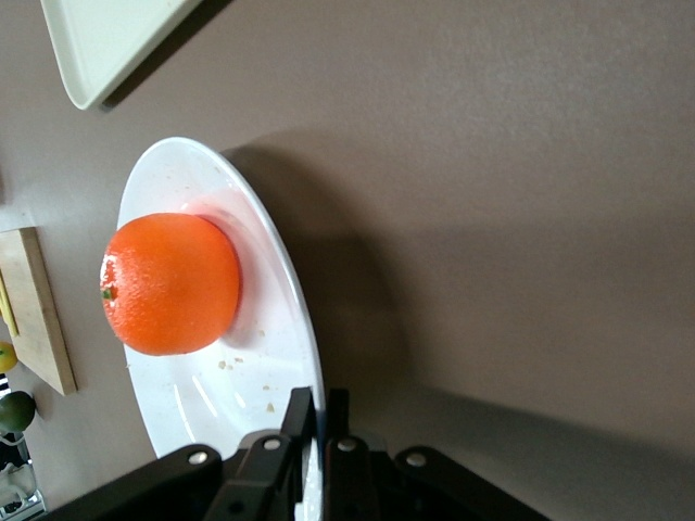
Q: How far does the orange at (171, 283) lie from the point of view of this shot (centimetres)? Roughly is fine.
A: ~18 centimetres
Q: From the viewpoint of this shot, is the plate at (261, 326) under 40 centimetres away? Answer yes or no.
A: yes
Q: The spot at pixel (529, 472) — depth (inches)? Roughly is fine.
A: ~6 inches
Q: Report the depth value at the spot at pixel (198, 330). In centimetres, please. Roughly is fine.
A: ~20 centimetres
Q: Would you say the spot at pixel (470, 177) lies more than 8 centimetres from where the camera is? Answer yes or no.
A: yes
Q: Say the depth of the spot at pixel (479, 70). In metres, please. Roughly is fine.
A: ~0.13 metres
